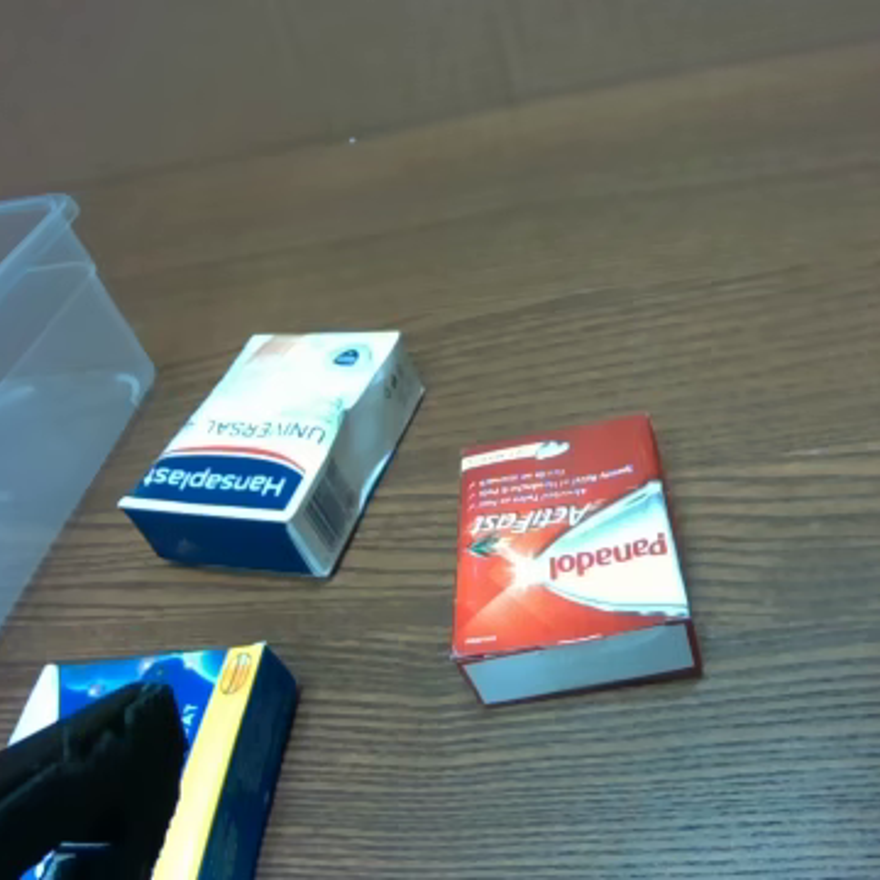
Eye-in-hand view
what is distance of the box @ 573,609 to the camera
In cm, please. Tell me briefly. The distance between the lens and the box @ 573,609 is 23.2 centimeters.
Width of the box @ 573,609 please. In cm, please. Tell me briefly. A grasp on the box @ 573,609 requires a jaw opening of about 6.7 centimeters.
